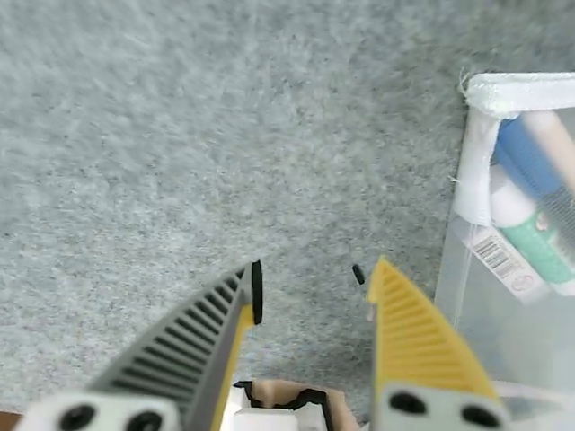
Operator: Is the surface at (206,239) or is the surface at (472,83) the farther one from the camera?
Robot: surface at (206,239)
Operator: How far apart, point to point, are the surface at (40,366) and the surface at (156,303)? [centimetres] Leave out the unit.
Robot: 10.1
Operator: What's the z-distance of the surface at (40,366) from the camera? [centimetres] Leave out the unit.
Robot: 26.0
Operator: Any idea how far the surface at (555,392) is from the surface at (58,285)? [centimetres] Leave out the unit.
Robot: 32.3
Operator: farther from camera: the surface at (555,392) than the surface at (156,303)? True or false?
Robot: true
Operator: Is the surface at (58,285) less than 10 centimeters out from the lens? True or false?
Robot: false
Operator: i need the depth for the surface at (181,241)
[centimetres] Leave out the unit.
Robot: 20.6
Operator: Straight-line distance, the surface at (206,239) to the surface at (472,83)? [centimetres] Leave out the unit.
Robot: 13.7
